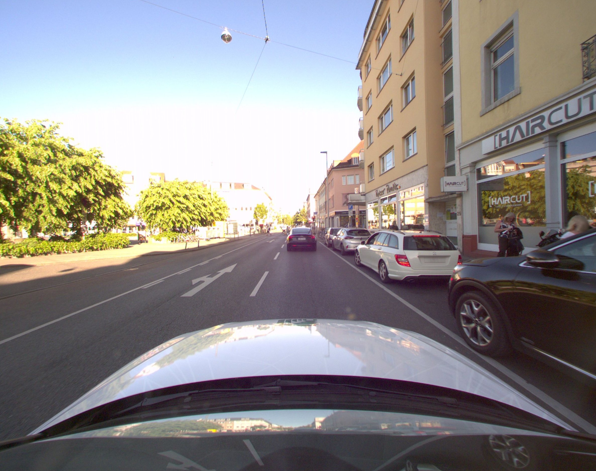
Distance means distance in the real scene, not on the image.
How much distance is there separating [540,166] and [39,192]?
78.8ft

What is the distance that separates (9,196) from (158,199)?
1101 cm

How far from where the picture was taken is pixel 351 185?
41345 mm

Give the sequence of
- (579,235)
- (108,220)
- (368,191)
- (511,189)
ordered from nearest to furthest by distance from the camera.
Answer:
(579,235)
(511,189)
(108,220)
(368,191)

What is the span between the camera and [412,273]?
5.78 meters

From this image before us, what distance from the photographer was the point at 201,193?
3048cm

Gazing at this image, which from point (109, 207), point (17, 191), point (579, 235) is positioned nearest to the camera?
point (579, 235)

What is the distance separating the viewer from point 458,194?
1008 cm

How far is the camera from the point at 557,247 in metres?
2.33

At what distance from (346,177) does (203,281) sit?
124ft

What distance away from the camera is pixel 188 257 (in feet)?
44.4

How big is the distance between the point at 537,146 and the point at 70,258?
808 inches

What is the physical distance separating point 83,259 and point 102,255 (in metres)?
2.35

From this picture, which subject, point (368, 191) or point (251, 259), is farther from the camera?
point (368, 191)

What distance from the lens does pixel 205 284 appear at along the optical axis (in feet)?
21.7

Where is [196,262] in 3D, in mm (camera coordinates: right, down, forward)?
(-4744, 1235, 11364)

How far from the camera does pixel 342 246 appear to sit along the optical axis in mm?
12676

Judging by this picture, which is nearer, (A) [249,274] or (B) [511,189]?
(A) [249,274]

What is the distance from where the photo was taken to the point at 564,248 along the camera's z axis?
2235mm

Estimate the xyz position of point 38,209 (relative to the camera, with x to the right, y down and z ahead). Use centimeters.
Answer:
(-1498, -148, 1377)

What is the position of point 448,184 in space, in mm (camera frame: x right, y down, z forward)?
(5913, -2002, 9640)

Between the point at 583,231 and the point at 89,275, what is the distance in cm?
1260

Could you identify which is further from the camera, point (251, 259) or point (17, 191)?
point (17, 191)
